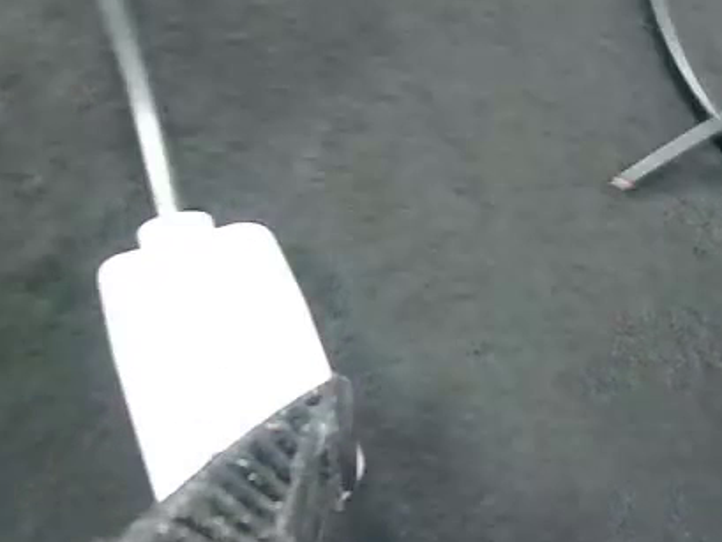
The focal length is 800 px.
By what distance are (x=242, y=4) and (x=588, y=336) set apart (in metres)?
0.10

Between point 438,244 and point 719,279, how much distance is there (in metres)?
0.06

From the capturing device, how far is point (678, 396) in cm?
16.0

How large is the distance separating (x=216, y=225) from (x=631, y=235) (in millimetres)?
87

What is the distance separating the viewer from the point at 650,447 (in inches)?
6.12

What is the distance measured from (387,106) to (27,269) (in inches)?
3.01

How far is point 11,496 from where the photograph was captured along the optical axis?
0.450 feet

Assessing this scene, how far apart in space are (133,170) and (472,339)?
73 mm

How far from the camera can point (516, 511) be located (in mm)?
147

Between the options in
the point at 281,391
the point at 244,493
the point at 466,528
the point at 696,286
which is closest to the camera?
the point at 244,493

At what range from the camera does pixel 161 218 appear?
5.91 inches

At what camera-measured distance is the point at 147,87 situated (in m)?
0.16

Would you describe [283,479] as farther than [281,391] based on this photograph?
No

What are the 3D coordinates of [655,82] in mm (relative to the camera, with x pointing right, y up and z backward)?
(69, 44, -185)

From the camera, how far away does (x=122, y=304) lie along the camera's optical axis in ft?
0.44

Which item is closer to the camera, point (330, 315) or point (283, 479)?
point (283, 479)

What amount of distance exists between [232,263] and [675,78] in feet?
0.39

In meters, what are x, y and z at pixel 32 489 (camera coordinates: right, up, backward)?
(-0.054, -0.036, -0.138)

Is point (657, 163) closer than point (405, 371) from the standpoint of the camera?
No

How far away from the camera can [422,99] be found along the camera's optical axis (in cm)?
17.3

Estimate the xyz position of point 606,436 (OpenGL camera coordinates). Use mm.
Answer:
(49, -33, -155)

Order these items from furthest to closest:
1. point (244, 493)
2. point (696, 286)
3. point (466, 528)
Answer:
1. point (696, 286)
2. point (466, 528)
3. point (244, 493)

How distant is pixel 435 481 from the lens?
0.483 ft
